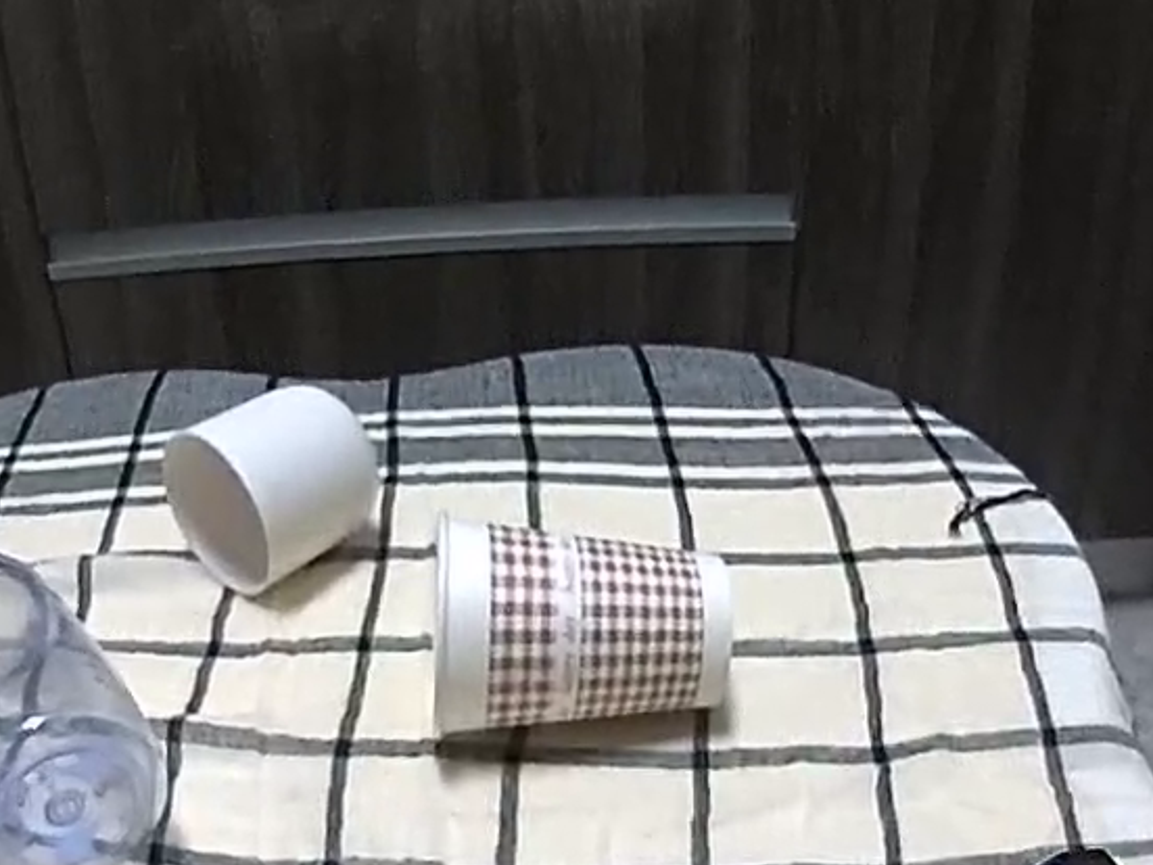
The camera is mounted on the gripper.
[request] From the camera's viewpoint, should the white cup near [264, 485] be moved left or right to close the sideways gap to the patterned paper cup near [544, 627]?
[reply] right
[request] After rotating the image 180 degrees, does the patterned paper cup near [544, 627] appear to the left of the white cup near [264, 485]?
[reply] yes
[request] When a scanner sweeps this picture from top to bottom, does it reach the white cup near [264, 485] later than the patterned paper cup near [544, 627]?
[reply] no
